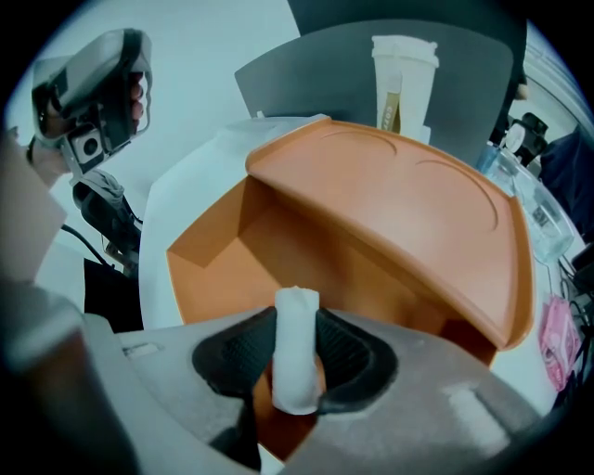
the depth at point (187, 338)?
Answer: 49 millimetres
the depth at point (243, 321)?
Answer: 77 millimetres
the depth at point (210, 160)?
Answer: 401 millimetres
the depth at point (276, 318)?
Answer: 100 millimetres
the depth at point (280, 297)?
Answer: 105 millimetres
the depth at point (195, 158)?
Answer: 499 millimetres
